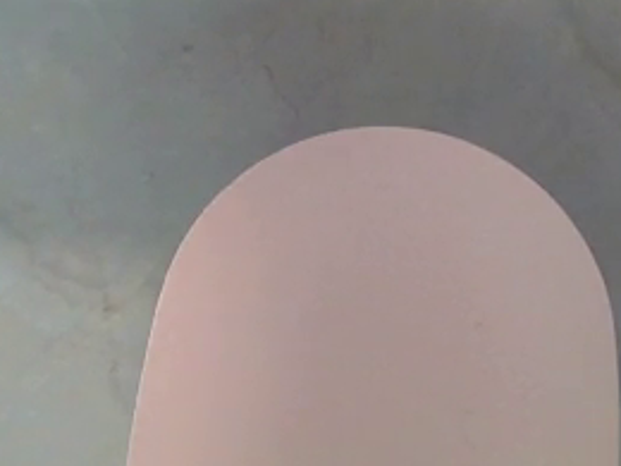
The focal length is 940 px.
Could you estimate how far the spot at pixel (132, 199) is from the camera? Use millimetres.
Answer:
Approximately 348 millimetres.
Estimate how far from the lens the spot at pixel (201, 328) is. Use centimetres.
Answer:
It's about 7.9 centimetres away.
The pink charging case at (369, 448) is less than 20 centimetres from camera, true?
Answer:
Yes.
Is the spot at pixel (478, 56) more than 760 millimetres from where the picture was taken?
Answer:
No.
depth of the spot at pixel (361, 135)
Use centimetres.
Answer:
Maybe 8.4 centimetres.
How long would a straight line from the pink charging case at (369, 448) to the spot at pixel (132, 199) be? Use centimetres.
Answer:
approx 28.4 centimetres
